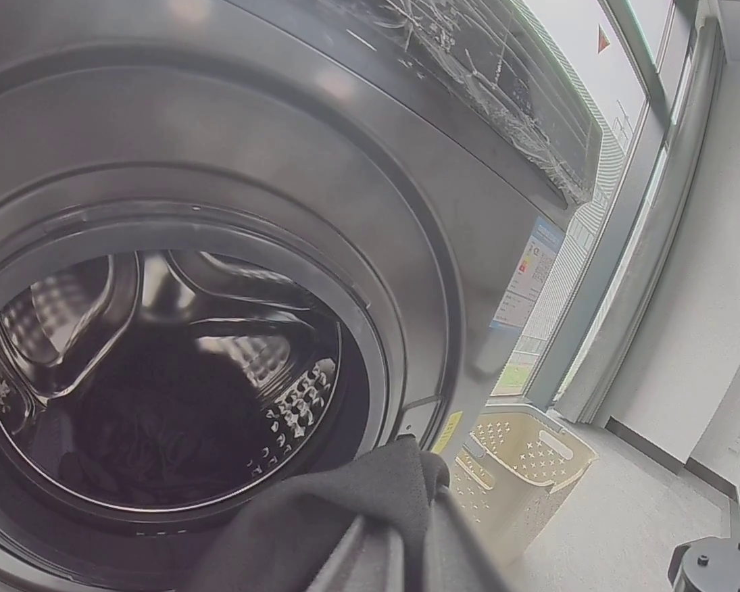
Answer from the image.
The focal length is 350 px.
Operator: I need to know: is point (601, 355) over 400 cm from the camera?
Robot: No
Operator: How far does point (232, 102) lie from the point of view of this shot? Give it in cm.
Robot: It's about 14.5 cm away.
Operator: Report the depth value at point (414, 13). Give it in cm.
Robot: Estimated at 15.5 cm.
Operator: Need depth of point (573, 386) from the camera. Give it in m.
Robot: 1.827 m from the camera.
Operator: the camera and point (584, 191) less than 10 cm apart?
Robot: No
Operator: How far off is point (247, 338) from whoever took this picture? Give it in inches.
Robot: 20.3 in from the camera.
